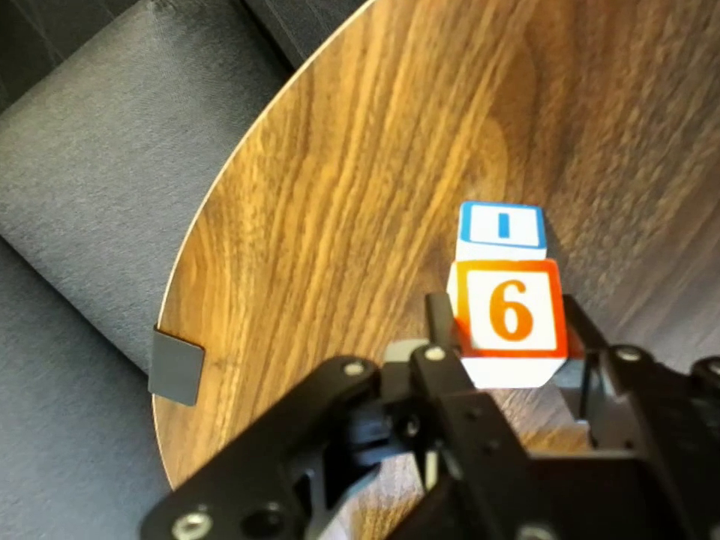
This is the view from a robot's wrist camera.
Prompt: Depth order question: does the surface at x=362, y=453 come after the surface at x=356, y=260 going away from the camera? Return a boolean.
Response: false

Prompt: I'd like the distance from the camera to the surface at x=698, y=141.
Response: approx. 171 mm

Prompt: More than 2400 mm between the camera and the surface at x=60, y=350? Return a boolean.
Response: false

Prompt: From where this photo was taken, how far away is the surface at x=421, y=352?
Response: approx. 126 mm

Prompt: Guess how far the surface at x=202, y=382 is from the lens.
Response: approx. 303 mm

